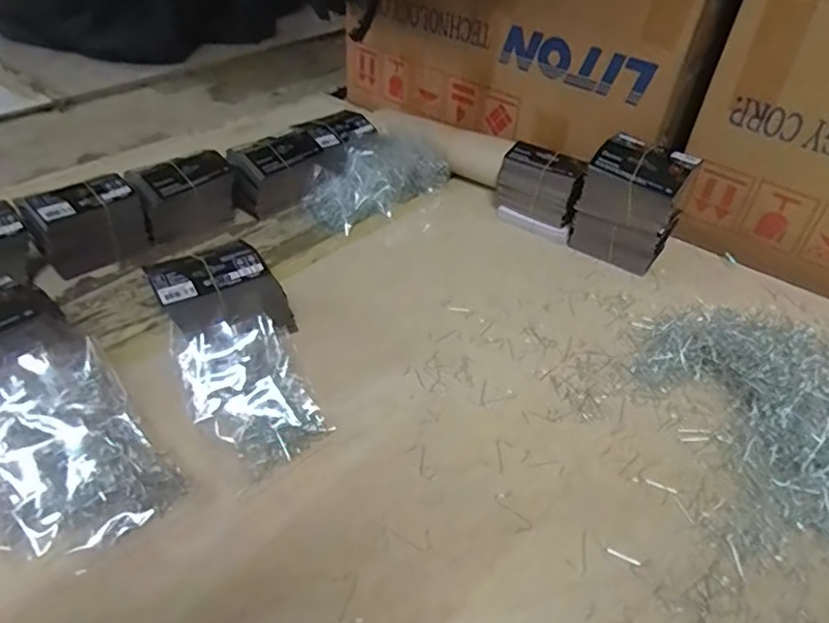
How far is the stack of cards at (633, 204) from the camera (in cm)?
68.5
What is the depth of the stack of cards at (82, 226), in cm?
63.6
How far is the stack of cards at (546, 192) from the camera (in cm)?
76.4
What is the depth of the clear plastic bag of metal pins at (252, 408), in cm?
50.3
